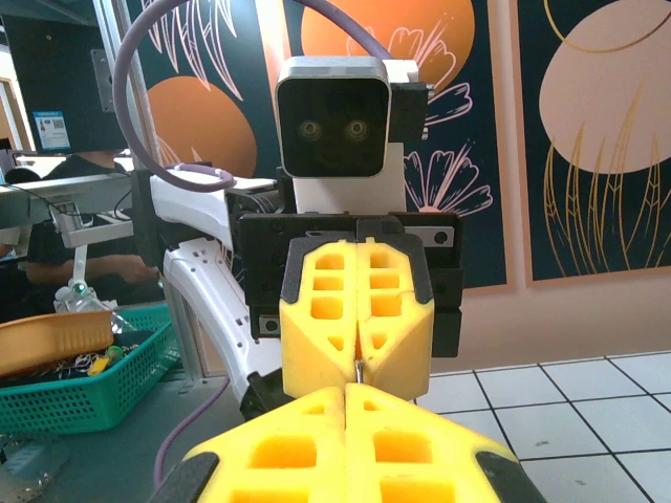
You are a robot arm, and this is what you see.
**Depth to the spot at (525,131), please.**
The distance between the lens and the spot at (525,131) is 651 millimetres.

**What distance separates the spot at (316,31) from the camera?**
The z-distance from the camera to the spot at (316,31) is 646 millimetres.

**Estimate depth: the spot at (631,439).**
From the look of it, the spot at (631,439) is 463 millimetres from the camera.

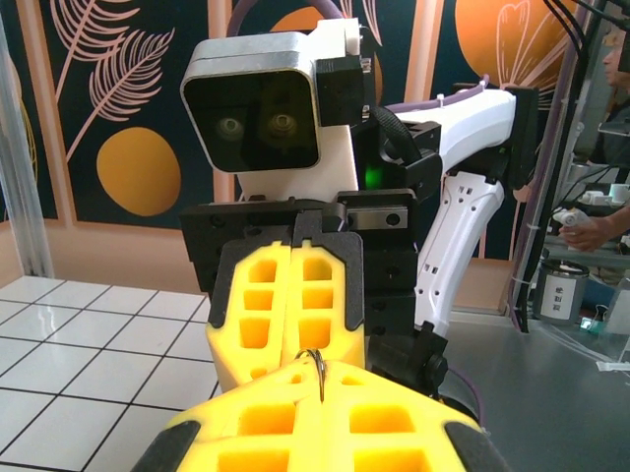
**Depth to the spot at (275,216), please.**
The distance between the lens and the spot at (275,216) is 161 millimetres.

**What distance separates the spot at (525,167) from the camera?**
The z-distance from the camera to the spot at (525,167) is 456 millimetres.

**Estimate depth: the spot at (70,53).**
From the look of it, the spot at (70,53) is 717 millimetres from the camera.

